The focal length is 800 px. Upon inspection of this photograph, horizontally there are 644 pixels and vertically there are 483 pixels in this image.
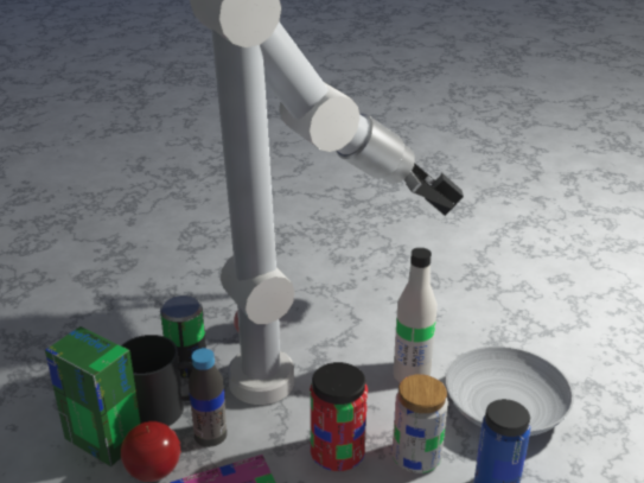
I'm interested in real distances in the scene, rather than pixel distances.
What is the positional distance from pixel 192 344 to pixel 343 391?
0.30 meters

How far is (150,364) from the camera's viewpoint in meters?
1.23

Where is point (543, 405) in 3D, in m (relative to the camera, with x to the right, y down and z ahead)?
(0.335, 0.247, 1.230)

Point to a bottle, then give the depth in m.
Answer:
(206, 400), 1.115 m

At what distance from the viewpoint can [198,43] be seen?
271.0 centimetres

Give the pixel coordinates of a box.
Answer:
(94,393)

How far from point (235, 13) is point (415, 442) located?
23.67 inches

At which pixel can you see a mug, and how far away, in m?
(158, 386), 1.149 m

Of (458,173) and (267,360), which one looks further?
(458,173)

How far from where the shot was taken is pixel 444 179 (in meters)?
1.27

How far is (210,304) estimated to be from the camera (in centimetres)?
145.5

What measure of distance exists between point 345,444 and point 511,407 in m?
0.23

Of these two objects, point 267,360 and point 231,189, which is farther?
point 267,360

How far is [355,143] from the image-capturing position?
1128mm

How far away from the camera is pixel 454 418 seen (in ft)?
3.99

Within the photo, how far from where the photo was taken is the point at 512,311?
4.729ft

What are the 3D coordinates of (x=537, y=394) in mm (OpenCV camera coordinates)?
(331, 235, 1249)

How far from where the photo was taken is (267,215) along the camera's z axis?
3.576 feet

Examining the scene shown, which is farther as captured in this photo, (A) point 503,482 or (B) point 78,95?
(B) point 78,95

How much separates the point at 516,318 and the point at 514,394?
0.663ft
